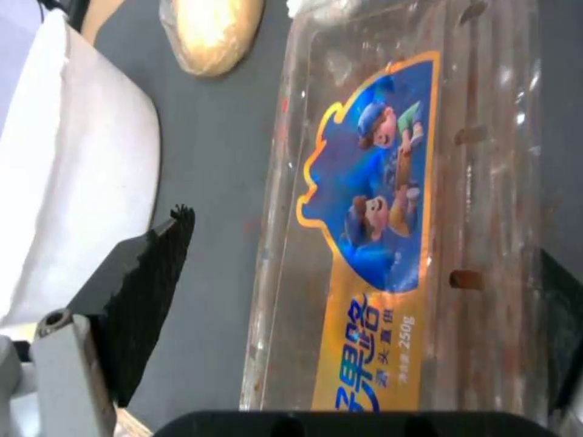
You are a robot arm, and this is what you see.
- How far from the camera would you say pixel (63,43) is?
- about 222 mm
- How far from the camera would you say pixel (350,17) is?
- about 157 mm
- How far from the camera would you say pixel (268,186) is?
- about 181 mm
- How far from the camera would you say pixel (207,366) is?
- about 193 mm
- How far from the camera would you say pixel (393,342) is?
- about 95 mm
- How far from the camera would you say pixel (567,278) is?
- about 75 mm
